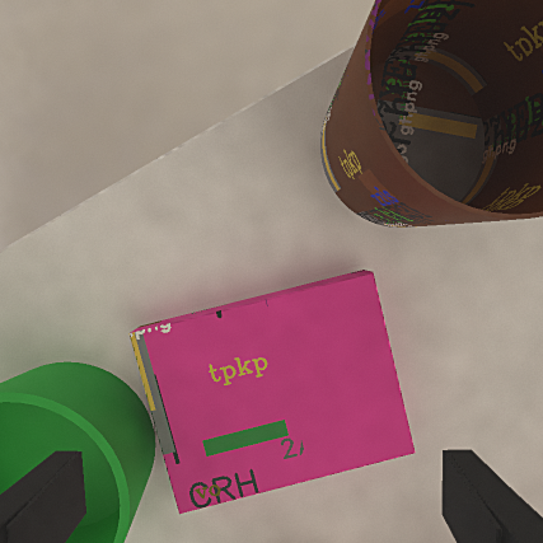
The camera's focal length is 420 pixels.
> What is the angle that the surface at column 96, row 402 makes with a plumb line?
3°
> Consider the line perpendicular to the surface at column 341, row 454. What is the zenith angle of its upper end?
0°
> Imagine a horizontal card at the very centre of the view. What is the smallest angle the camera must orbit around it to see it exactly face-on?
4°
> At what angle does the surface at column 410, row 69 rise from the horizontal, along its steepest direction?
0°
